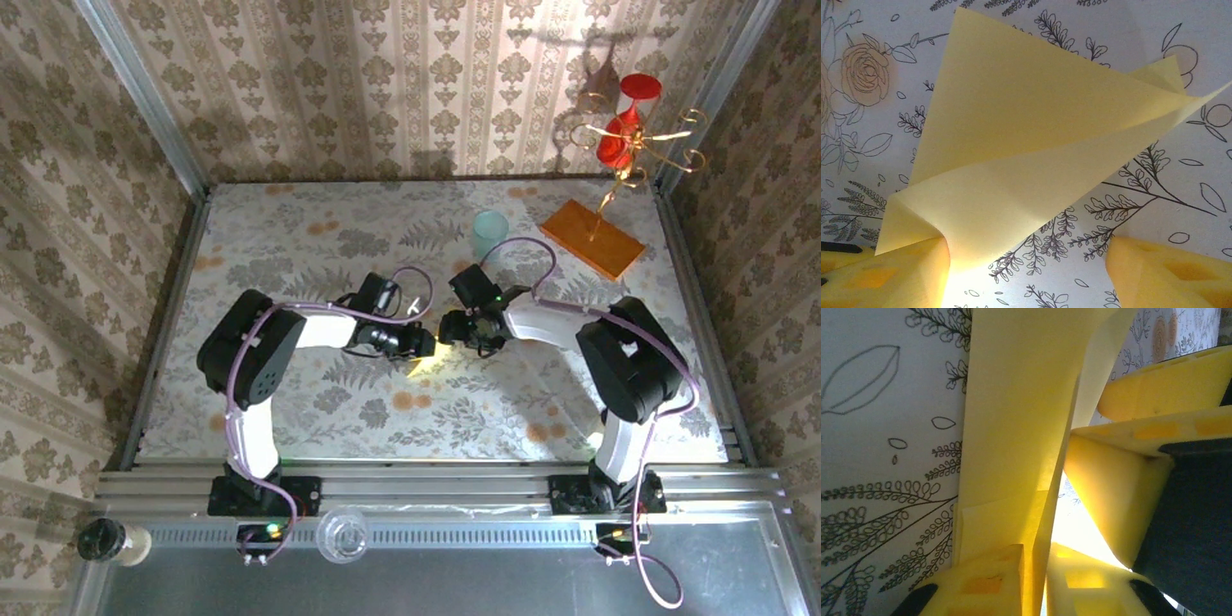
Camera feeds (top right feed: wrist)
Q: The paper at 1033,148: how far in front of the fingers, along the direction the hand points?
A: I'd say 0.5 inches.
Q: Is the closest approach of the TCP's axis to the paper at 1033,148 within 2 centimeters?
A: no
